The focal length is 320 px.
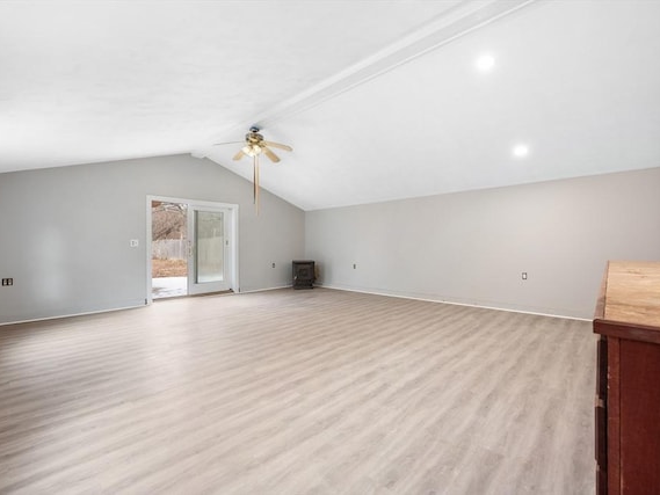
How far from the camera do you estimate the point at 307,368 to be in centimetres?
283

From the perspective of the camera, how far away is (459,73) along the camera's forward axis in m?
3.08

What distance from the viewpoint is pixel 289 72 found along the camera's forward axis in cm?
284

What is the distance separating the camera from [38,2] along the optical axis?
1398 millimetres

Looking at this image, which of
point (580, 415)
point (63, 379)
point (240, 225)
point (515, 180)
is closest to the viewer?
point (580, 415)

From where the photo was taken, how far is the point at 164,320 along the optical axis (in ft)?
15.2

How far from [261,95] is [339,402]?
298 centimetres

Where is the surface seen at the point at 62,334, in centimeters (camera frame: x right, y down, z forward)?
(-329, 107, 395)

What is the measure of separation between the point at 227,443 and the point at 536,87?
3.88 m

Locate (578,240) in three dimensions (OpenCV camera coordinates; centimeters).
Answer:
(348, -10, 447)

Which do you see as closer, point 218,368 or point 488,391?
point 488,391

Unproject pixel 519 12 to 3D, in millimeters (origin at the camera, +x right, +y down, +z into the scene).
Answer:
(1413, -1760, 2387)

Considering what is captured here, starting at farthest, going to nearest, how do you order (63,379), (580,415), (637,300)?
(63,379) > (580,415) > (637,300)

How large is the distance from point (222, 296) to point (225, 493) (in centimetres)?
558

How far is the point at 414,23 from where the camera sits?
2360 millimetres

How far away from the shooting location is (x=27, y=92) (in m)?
2.18

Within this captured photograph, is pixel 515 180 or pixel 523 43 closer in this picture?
pixel 523 43

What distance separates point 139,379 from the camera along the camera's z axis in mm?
2626

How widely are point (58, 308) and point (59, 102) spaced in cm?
375

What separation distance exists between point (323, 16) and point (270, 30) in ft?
1.15

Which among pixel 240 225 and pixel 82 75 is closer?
pixel 82 75

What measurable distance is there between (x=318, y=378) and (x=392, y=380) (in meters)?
0.60

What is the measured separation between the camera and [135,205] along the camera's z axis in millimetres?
5593
